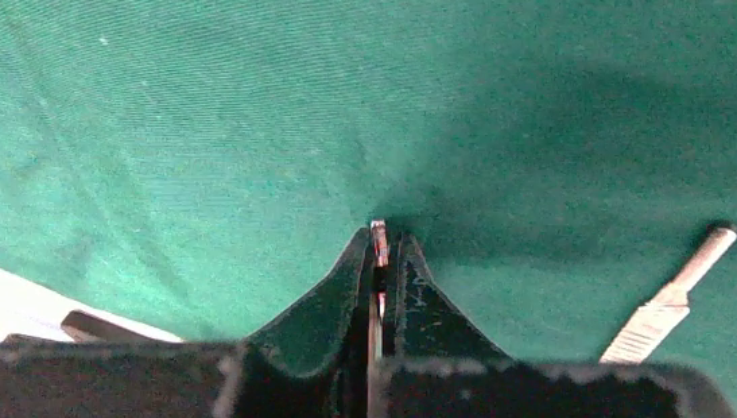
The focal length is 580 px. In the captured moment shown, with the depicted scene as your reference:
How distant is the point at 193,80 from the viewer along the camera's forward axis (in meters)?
0.129

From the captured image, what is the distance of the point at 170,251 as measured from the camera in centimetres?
21.3

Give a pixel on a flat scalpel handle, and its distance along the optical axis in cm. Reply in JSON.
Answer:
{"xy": [659, 316], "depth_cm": 13.0}

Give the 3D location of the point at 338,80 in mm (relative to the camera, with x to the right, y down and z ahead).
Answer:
(-5, -25, 111)

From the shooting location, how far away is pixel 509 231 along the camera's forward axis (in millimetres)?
127

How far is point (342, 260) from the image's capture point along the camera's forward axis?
0.118 metres

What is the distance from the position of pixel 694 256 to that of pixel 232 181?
112 mm

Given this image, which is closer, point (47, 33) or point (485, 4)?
point (485, 4)

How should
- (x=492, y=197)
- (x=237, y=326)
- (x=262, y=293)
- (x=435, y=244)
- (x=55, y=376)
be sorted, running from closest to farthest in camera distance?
(x=55, y=376) → (x=492, y=197) → (x=435, y=244) → (x=262, y=293) → (x=237, y=326)

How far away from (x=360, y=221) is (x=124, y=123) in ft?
0.220

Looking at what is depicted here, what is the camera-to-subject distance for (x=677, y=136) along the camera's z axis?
90mm

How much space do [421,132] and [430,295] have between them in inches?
1.32

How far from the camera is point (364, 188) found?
0.446ft

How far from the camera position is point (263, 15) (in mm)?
106

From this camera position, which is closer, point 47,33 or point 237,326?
point 47,33

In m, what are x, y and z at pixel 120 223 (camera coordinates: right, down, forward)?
(-0.087, 0.005, 0.212)

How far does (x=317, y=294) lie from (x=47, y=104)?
110 millimetres

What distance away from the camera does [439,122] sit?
0.109m
